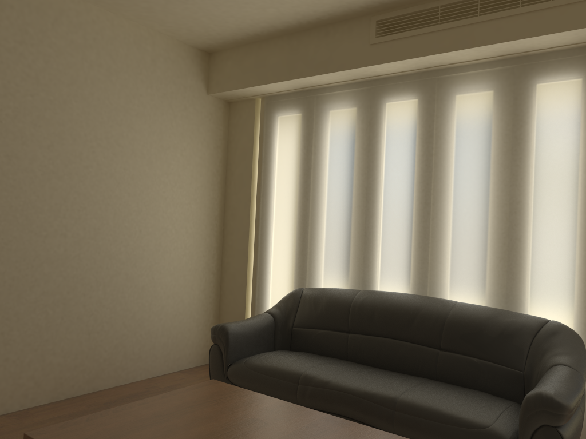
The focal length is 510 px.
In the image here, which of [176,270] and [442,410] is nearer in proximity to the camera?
[442,410]

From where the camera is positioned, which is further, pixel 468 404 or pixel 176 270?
pixel 176 270

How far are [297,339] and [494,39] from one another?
251 centimetres

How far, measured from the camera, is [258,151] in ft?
15.9

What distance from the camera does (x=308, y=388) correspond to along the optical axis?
310 centimetres

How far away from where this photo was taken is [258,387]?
10.9 ft

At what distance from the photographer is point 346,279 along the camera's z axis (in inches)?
164

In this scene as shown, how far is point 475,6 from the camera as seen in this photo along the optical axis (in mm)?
3482

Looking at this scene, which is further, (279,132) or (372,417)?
(279,132)

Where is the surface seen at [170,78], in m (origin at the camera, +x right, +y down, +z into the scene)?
(-1.09, -1.26, 4.51)

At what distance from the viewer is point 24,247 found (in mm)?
3533

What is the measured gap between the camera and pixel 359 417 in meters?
2.89

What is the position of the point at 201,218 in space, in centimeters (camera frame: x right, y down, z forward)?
(-87, -1, 484)

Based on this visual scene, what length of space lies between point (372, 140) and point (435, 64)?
74cm

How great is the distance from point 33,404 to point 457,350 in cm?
295

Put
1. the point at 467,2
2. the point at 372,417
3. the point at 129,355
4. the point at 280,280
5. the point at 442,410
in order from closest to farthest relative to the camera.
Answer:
the point at 442,410 < the point at 372,417 < the point at 467,2 < the point at 129,355 < the point at 280,280

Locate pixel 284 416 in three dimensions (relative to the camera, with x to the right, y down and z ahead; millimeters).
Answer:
(-38, 909, 2333)

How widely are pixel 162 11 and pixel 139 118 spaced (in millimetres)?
874

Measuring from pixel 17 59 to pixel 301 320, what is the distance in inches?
108

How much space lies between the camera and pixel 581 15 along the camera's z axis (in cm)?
298

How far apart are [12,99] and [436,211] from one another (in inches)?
121

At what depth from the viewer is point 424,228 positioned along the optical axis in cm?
379

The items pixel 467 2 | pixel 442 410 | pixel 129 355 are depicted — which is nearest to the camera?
pixel 442 410
